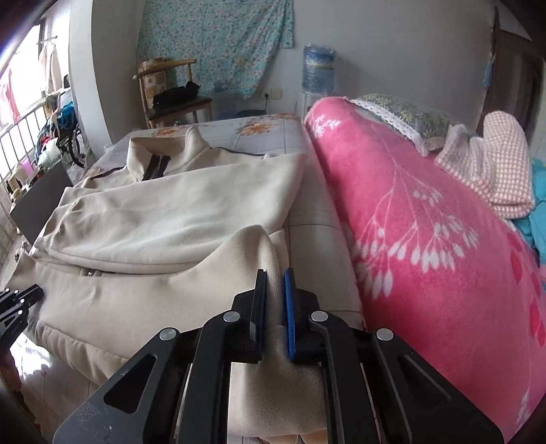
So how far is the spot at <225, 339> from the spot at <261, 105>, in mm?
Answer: 1865 mm
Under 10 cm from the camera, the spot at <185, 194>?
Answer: No
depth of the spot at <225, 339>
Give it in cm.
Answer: 6.6 cm
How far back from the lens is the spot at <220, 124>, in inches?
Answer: 20.3 in
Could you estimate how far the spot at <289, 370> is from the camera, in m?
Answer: 0.083 m
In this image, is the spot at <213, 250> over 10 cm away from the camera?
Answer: Yes
